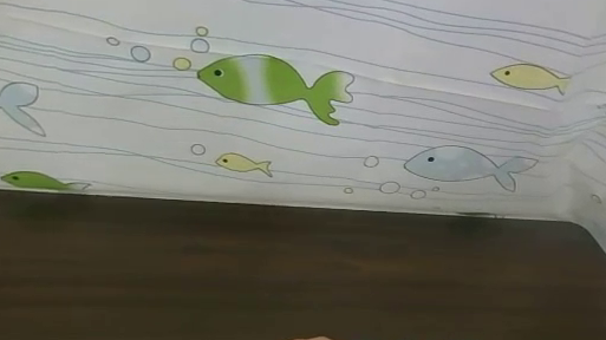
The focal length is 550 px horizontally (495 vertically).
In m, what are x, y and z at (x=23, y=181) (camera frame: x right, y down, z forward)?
(-0.348, 0.017, 0.712)

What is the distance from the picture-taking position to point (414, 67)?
60.7 centimetres

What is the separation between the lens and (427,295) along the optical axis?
26.28 inches

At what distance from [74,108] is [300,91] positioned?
0.841 feet

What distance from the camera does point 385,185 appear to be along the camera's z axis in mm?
720

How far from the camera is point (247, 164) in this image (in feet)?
2.278

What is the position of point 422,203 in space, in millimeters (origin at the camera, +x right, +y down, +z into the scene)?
(167, 51, 755)

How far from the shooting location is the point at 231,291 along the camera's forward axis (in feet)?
2.127

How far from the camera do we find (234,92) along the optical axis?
0.641 meters

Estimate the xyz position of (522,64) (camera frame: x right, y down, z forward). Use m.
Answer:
(0.243, -0.130, 0.604)

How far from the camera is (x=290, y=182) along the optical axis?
71.5cm

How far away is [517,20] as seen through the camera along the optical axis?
1.891 feet

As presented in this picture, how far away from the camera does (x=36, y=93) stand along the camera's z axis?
24.92 inches
